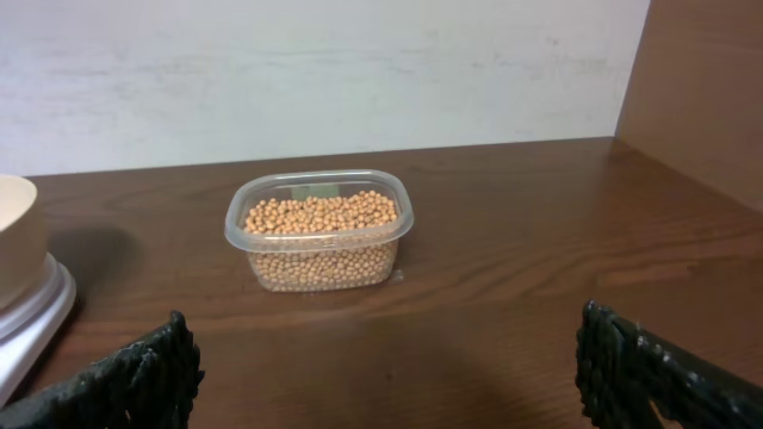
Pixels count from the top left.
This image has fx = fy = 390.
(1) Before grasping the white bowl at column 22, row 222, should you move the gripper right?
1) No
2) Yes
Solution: 1) No
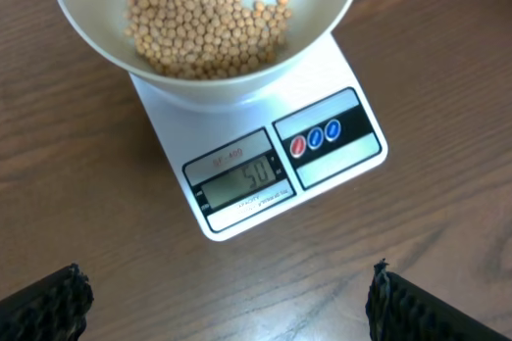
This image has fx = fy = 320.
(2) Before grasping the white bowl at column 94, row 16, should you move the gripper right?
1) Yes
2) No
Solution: 2) No
